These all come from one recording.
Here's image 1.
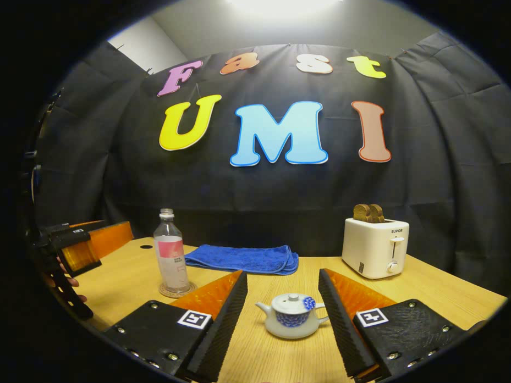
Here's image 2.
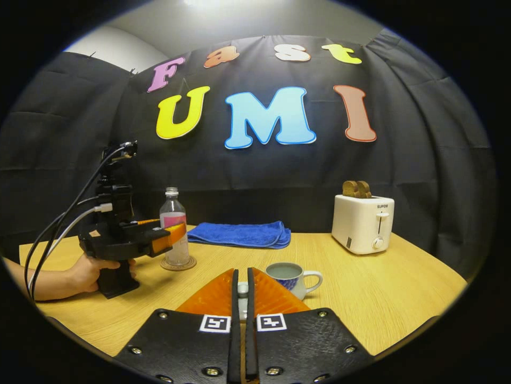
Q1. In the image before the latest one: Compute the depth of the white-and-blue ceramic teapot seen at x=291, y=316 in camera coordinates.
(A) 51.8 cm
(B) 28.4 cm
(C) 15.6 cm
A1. (C) 15.6 cm

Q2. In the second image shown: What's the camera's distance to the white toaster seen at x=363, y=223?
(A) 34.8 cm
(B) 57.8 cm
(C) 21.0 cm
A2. (A) 34.8 cm

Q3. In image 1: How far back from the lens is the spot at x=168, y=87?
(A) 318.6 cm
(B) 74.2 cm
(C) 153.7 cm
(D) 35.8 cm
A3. (B) 74.2 cm

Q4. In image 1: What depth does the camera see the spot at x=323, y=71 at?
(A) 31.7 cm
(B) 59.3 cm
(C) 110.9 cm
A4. (B) 59.3 cm

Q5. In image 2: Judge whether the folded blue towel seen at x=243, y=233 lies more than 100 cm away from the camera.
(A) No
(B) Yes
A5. (A) No

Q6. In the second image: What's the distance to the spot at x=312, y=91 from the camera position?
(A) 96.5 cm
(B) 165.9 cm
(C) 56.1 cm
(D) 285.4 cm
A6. (C) 56.1 cm

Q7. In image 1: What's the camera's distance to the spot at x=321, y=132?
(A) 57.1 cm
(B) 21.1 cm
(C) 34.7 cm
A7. (A) 57.1 cm

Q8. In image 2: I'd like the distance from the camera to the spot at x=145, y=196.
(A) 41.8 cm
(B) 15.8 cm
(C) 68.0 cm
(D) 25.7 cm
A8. (C) 68.0 cm

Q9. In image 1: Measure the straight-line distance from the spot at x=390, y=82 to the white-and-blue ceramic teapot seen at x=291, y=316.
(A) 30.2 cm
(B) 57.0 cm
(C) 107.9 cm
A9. (C) 107.9 cm

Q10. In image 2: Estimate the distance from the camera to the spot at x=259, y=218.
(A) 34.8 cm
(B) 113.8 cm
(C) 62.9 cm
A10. (C) 62.9 cm

